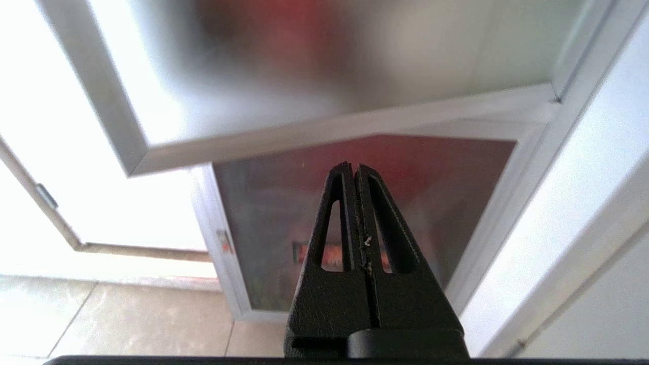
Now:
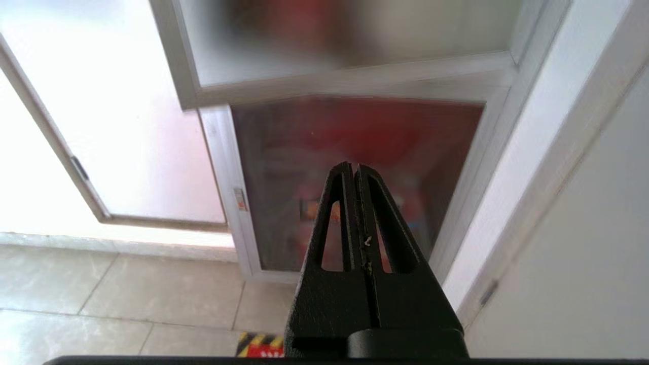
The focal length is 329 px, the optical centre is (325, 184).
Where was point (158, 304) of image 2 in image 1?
[139, 342]
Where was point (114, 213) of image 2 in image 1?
[90, 242]
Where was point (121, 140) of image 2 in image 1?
[91, 167]
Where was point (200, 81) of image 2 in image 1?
[148, 140]
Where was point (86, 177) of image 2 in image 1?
[55, 205]
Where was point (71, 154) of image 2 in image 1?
[36, 182]
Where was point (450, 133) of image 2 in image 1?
[471, 173]
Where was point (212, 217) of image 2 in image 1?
[197, 246]
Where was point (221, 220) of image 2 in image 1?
[208, 248]
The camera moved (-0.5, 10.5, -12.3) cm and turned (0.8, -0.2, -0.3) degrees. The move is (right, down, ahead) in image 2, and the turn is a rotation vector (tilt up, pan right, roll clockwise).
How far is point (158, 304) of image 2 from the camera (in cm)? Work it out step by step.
Match in image 1: (139, 342)
Lens distortion: small
Without the rotation = (139, 342) rotated by (-0.8, 0.2, 0.3) degrees = (138, 346)
Disparity in y = 346 − 304 = 42 px
Pixels from centre = 346 − 184 = 162 px
Depth = (focal length × move down − pixels from centre × move ahead) ÷ disparity = (329 × 10.5 − 162 × (-12.3)) ÷ 42 = (3454.5 − (-1992.6)) ÷ 42 = 5447.1 ÷ 42 = 129.7 cm
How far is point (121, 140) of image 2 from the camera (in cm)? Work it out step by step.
Match in image 1: (91, 167)
Lens distortion: small
Without the rotation = (91, 167) rotated by (-0.8, 0.2, 0.3) degrees = (93, 170)
Disparity in y = 170 − 140 = 30 px
Pixels from centre = 170 − 184 = -14 px
Depth = (focal length × move down − pixels from centre × move ahead) ÷ disparity = (329 × 10.5 − (-14) × (-12.3)) ÷ 30 = (3454.5 − 172.2) ÷ 30 = 3282.3 ÷ 30 = 109.4 cm
